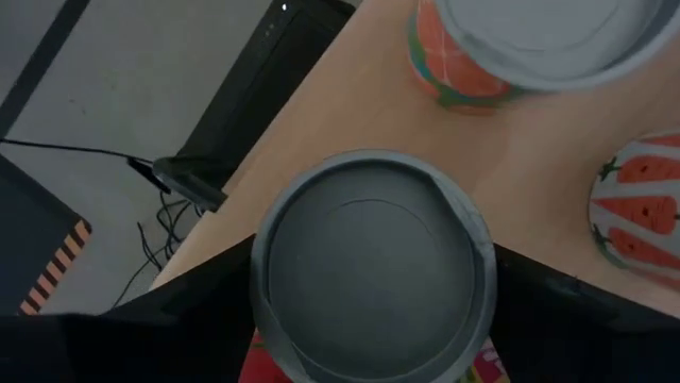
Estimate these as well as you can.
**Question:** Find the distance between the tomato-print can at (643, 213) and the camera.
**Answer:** 4.5 inches

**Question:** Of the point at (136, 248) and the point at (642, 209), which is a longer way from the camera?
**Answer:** the point at (136, 248)

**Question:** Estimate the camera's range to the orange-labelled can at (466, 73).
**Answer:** 3.8 inches

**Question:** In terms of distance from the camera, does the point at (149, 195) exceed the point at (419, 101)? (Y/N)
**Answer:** Y

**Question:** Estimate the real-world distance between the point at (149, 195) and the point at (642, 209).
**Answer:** 49.8 inches

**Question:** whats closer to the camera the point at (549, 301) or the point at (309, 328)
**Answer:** the point at (549, 301)

